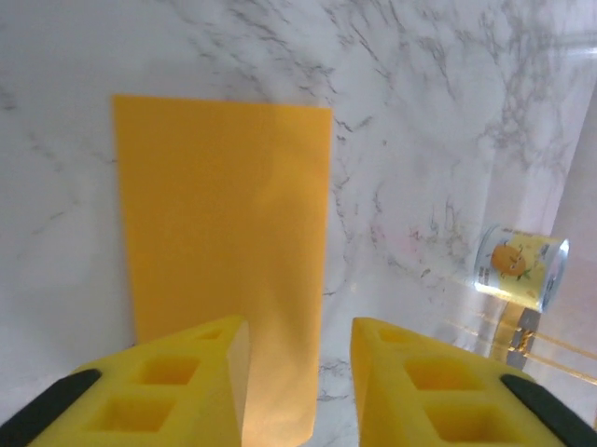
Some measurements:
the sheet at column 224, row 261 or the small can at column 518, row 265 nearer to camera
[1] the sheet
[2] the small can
[1] the sheet
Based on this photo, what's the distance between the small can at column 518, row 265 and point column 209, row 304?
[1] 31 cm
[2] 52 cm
[1] 31 cm
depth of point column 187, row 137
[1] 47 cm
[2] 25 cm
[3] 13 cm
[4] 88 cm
[3] 13 cm
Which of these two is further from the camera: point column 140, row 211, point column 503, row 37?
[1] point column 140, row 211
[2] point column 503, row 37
[2] point column 503, row 37
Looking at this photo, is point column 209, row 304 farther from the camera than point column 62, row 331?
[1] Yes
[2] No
[1] Yes
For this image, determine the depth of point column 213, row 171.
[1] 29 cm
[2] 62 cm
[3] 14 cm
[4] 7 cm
[3] 14 cm
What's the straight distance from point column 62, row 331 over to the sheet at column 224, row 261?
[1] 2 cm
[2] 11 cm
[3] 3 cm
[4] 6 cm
[4] 6 cm
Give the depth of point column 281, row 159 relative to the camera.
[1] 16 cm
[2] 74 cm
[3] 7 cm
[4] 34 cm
[1] 16 cm
